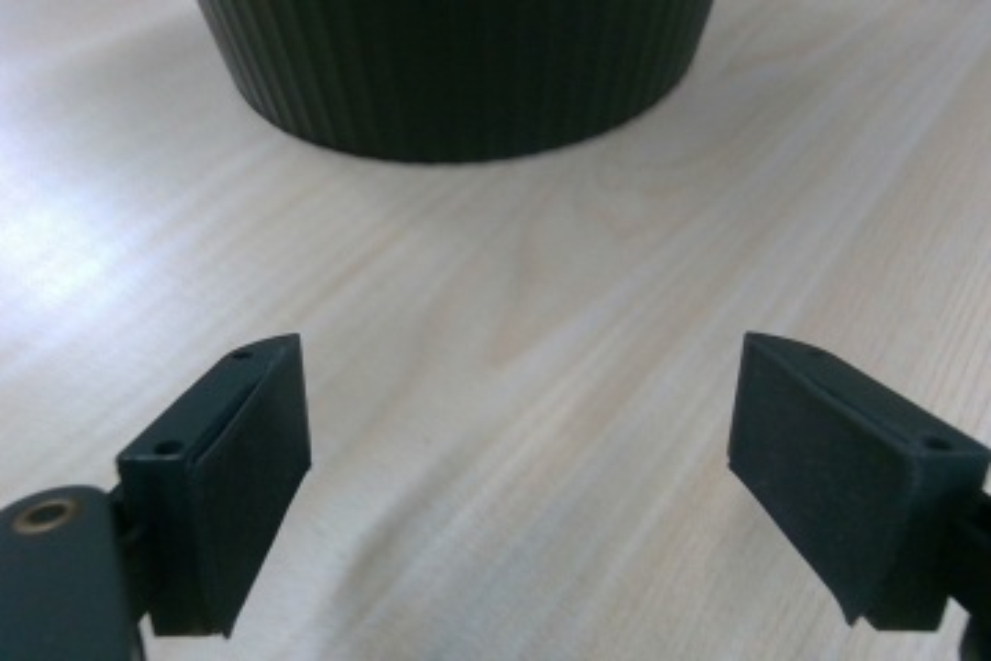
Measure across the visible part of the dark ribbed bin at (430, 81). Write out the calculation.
True size ≈ 15.5 cm
Opposite edges: (238, 81), (675, 81)
Apparent size = 675 - 238 = 437 px
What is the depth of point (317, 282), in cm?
17.1
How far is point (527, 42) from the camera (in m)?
0.167
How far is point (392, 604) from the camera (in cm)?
12.0
